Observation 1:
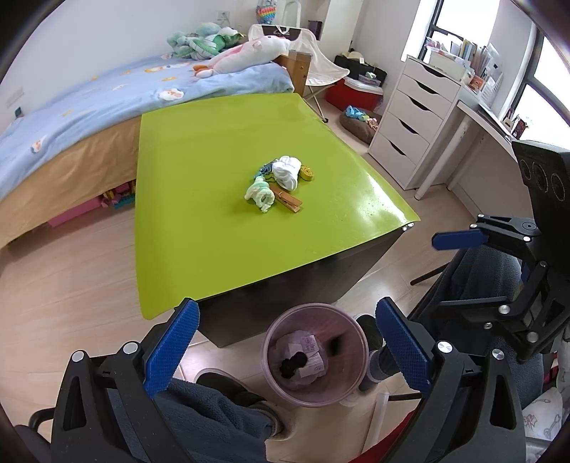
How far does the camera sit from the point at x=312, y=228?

301 millimeters

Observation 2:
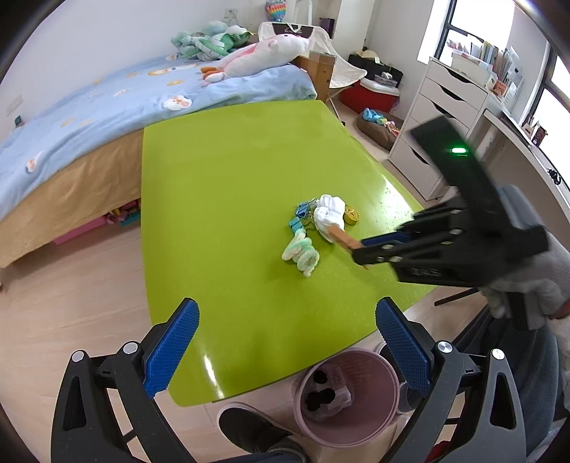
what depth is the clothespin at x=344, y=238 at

222 millimeters

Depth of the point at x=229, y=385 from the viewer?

172 millimeters

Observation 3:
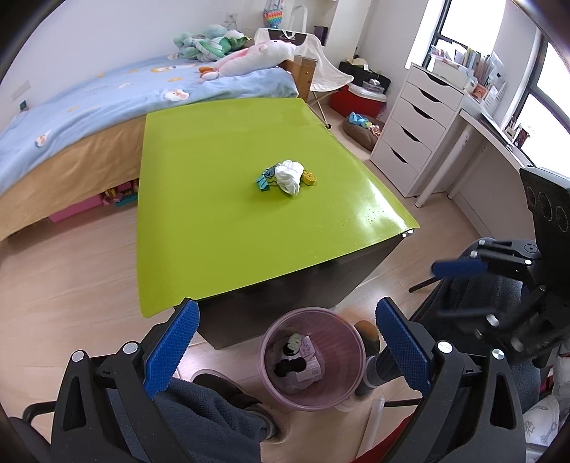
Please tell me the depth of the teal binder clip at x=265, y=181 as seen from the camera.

334 millimeters

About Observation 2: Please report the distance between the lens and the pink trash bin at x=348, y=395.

438 millimeters

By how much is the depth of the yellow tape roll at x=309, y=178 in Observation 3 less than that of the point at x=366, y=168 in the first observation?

73 millimeters

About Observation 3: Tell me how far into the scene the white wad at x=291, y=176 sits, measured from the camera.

306 millimeters

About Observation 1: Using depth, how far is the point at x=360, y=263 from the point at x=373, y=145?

1049 millimeters

